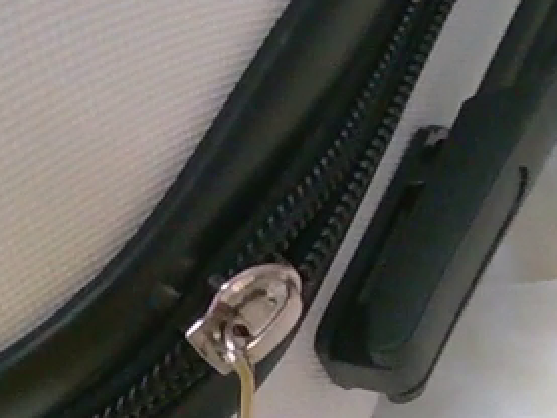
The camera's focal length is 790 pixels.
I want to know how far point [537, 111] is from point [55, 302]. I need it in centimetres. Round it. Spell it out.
eight centimetres

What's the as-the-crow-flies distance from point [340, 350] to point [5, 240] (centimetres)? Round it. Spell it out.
six centimetres

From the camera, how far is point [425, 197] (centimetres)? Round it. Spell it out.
twelve centimetres

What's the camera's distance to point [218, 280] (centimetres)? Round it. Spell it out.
nine centimetres

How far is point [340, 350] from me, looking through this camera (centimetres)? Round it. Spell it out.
twelve centimetres

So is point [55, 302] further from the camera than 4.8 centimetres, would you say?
yes

